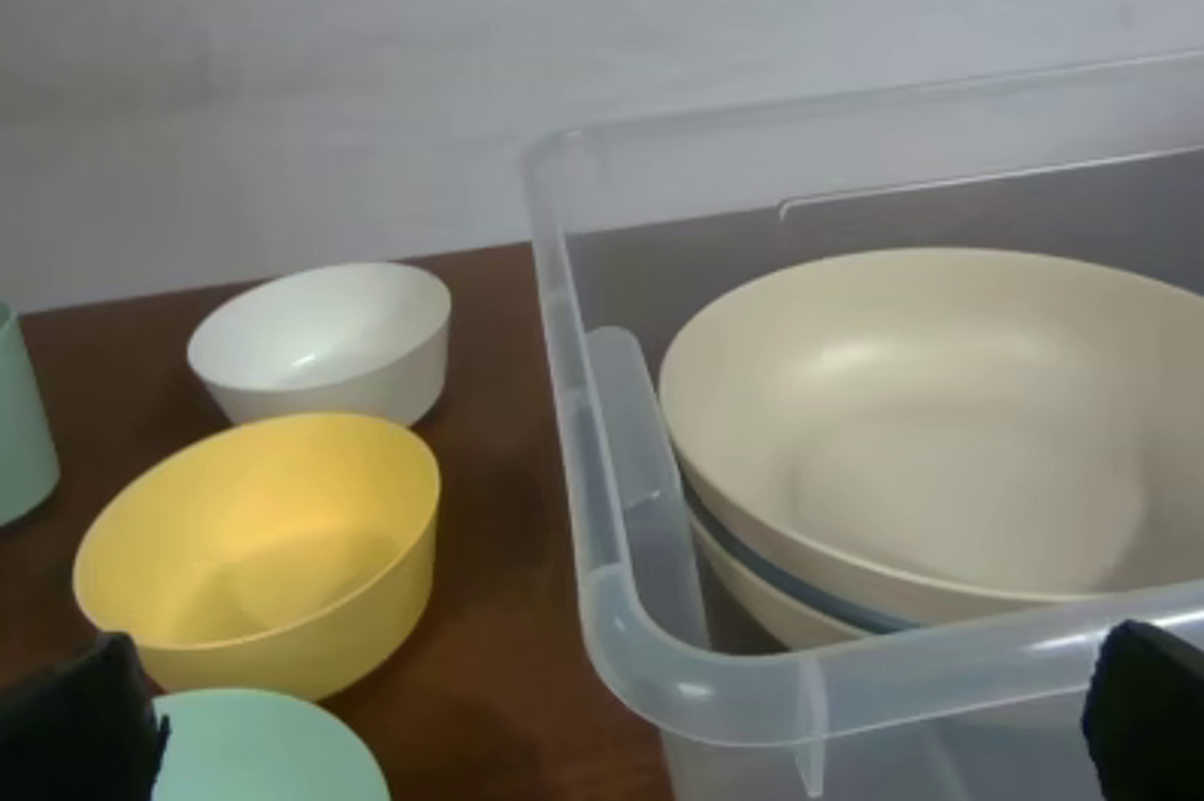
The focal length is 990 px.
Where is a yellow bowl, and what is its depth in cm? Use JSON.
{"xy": [255, 557], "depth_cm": 37.4}
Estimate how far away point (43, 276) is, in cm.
60.9
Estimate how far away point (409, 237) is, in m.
0.631
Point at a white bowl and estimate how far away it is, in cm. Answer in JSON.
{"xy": [322, 343], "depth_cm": 50.0}
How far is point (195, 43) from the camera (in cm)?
55.8
